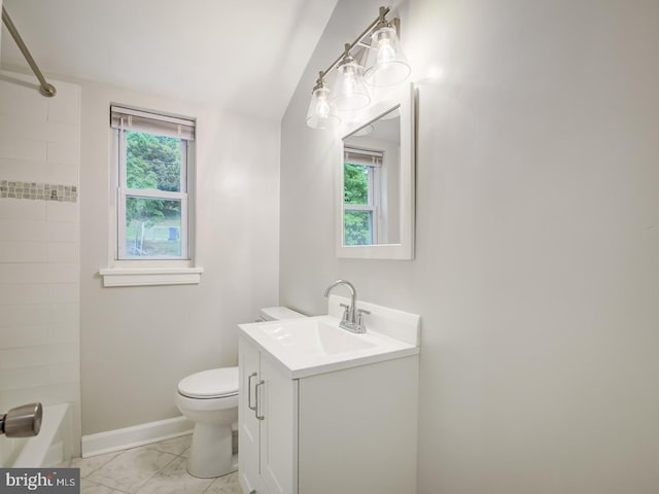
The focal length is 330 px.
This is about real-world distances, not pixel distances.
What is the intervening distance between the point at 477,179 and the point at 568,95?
0.98ft

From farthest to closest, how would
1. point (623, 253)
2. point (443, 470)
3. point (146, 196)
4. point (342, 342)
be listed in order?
1. point (146, 196)
2. point (342, 342)
3. point (443, 470)
4. point (623, 253)

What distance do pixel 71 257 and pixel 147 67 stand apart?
1.18 meters

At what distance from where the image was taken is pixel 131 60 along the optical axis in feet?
6.07

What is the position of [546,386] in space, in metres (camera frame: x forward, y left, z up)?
(0.84, -0.56, -0.36)

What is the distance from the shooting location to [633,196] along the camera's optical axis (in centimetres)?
68

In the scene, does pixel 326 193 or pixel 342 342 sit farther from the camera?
pixel 326 193

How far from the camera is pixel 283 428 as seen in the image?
41.1 inches

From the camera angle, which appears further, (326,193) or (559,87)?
(326,193)

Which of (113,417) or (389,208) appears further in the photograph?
(113,417)

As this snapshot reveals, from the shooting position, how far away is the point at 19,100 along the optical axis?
1.73 m

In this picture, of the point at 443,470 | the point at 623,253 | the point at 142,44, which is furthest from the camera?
the point at 142,44

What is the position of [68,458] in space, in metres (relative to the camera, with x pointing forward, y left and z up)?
(1.80, 1.44, -1.17)

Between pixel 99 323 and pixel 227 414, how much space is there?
3.12 feet

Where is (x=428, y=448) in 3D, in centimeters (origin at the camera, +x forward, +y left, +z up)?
(118, -36, -73)

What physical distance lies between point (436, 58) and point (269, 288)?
183 centimetres

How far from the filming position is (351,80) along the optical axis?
1.39m

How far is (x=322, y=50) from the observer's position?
191 centimetres

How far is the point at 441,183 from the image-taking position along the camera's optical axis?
3.73ft

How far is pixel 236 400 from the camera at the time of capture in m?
1.72

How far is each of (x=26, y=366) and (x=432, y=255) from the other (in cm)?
218

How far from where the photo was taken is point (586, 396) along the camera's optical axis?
30.0 inches

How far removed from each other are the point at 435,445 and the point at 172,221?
6.54 feet
